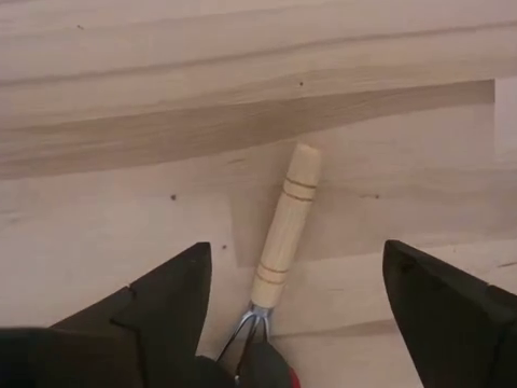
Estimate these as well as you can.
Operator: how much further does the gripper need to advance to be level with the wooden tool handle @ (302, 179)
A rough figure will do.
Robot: 8 cm
